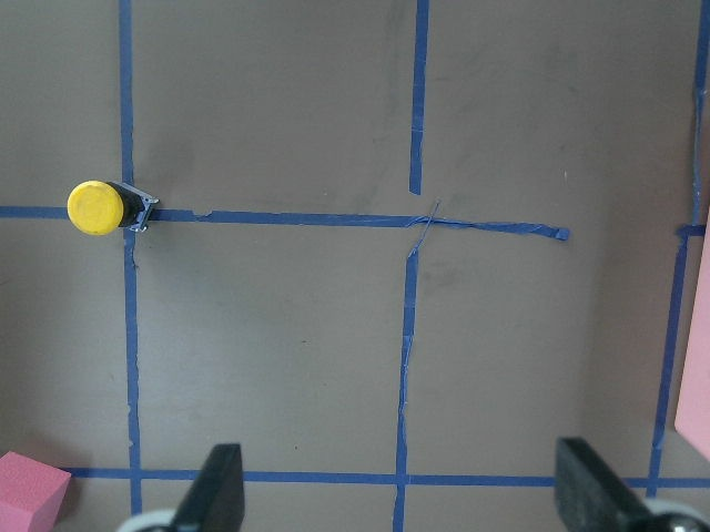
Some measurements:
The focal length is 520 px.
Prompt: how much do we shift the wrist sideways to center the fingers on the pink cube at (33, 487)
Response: 289 mm left, approximately.

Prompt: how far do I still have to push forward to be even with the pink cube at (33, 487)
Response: Around 257 mm to go.

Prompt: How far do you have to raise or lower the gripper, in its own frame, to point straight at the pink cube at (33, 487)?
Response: Move 157 mm down.

